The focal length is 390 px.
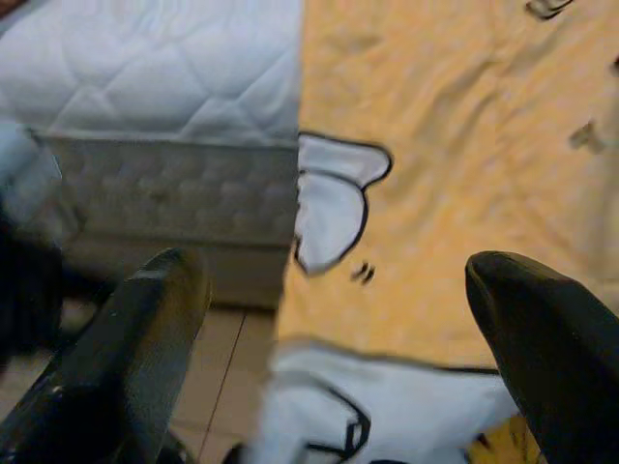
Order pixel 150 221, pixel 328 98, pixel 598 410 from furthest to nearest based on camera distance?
pixel 150 221 → pixel 328 98 → pixel 598 410

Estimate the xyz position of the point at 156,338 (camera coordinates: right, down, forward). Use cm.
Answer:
(-2.7, 1.9, 6.9)

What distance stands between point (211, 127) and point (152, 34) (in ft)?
0.515

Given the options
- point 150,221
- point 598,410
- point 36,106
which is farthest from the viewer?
point 150,221

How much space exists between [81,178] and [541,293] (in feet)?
2.516

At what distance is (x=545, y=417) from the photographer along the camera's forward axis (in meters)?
0.075

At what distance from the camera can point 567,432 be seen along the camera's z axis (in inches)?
2.72

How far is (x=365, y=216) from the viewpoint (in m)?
0.335

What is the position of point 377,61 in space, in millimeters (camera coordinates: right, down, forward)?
(70, -175, 403)

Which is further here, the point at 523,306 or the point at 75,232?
the point at 75,232

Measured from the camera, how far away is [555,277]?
0.078 metres

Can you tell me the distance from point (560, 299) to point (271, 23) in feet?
1.623

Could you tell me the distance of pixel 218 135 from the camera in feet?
1.695

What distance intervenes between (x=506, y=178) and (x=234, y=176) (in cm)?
36.7

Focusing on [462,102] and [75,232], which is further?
[75,232]

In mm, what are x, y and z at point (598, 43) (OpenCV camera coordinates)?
(248, -162, 336)

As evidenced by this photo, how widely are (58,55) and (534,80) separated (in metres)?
0.616

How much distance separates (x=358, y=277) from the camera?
310 mm

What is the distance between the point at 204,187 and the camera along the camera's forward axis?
0.609 meters

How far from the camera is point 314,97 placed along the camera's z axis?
0.412 metres

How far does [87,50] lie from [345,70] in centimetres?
38.8

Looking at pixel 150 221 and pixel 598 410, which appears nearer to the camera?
pixel 598 410

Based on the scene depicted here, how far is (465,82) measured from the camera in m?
0.372
